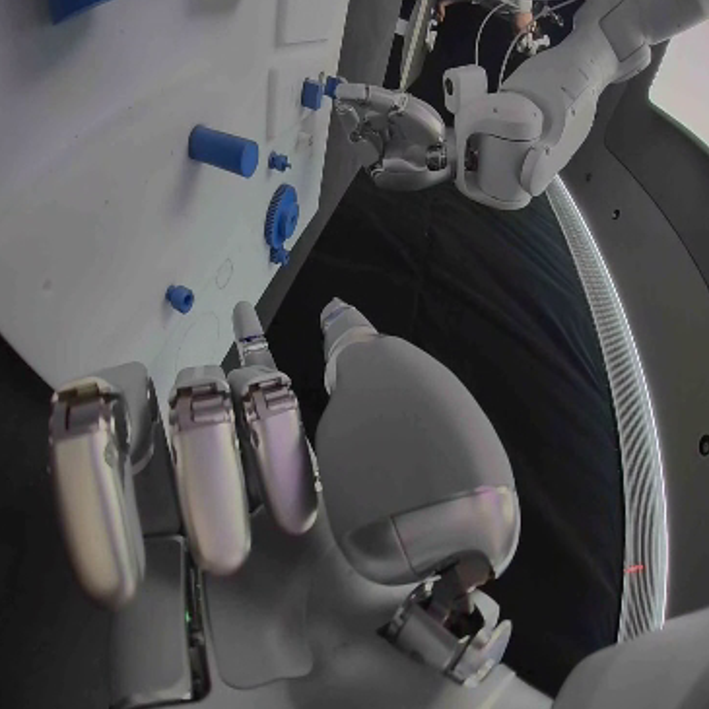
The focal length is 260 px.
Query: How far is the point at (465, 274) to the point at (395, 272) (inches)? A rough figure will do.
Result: 16in
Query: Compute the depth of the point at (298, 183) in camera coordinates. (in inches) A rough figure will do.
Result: 12in
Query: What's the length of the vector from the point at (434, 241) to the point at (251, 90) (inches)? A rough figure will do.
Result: 46in
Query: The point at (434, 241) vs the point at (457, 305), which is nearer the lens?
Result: the point at (457, 305)
